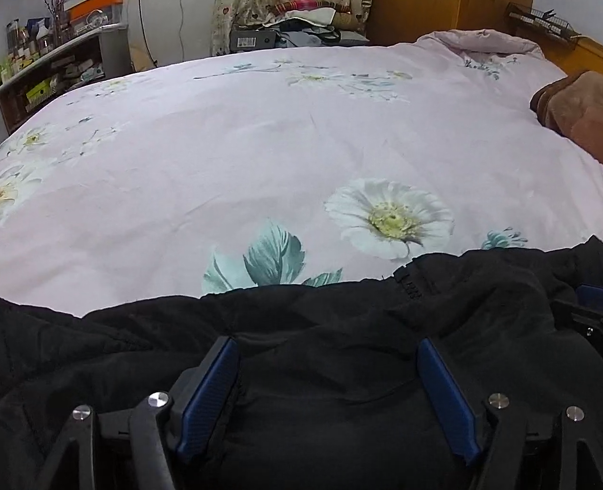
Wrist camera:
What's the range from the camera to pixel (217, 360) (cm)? 9.5
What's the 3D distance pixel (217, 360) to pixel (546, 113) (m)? 0.836
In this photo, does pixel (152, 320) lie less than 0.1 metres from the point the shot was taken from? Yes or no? No.
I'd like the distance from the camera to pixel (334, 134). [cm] 32.7
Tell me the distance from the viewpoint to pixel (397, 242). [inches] 8.4
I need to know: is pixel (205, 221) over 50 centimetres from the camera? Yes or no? No.
